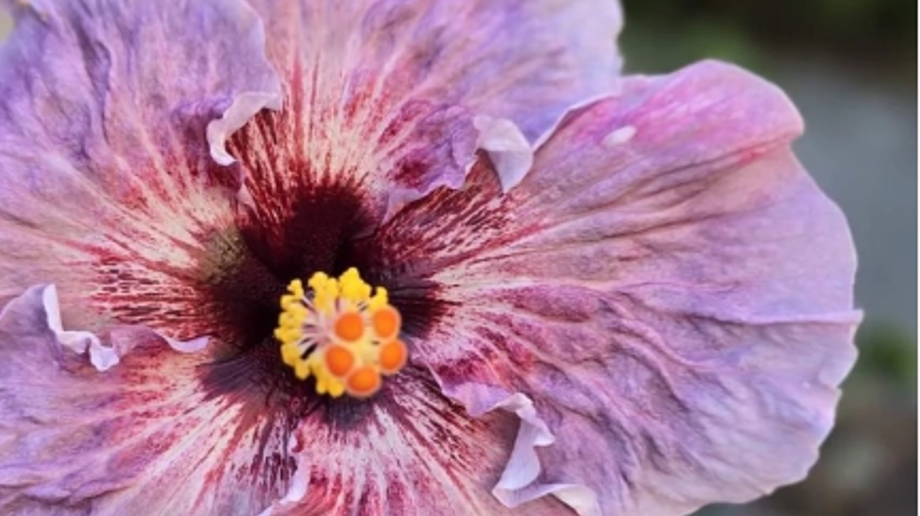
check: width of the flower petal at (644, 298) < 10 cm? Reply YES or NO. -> YES
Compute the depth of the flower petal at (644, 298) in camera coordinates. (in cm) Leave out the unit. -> 30.3
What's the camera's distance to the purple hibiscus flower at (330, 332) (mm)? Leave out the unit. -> 307
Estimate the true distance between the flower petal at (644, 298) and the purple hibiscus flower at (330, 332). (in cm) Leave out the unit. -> 4.9
